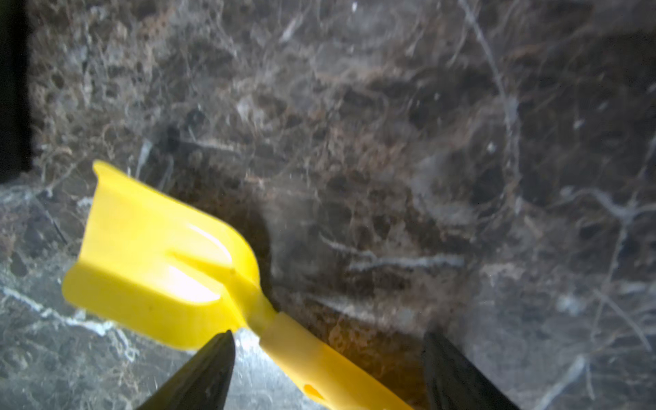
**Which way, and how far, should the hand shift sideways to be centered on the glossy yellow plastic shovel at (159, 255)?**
Left by 8.3 centimeters

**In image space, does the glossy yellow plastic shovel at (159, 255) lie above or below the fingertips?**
Above

